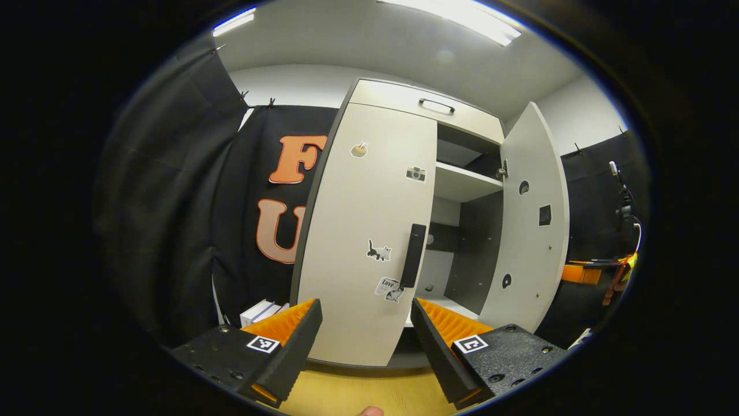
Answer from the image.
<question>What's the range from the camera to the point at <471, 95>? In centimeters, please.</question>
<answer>156 centimeters</answer>
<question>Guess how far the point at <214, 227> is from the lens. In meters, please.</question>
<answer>0.65 meters</answer>
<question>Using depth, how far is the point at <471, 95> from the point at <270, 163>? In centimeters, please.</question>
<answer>233 centimeters</answer>
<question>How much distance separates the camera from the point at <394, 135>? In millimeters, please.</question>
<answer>426 millimeters</answer>
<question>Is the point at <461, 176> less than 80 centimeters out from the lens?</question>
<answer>yes</answer>
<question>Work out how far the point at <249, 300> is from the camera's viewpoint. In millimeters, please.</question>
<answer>773 millimeters</answer>
